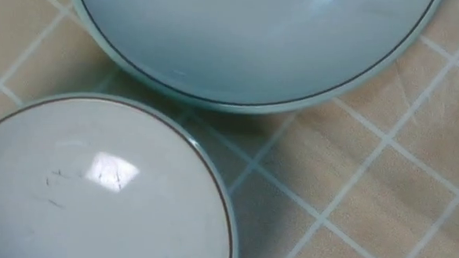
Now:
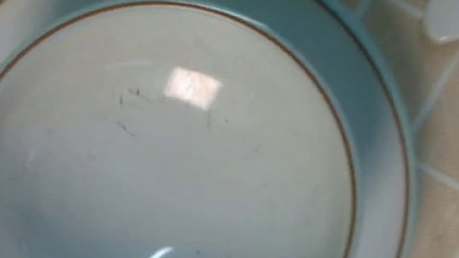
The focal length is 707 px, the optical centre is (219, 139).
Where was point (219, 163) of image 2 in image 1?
out of view
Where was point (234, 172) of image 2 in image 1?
out of view
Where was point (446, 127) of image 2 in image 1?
out of view
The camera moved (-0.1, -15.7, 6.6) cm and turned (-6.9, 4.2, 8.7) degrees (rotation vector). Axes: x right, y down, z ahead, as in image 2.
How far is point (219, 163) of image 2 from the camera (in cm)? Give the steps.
In image 1: out of view, so can't triangulate
Estimated depth ≈ 26.3 cm
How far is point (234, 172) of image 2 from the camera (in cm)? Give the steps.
In image 1: out of view, so can't triangulate
Estimated depth ≈ 26.3 cm
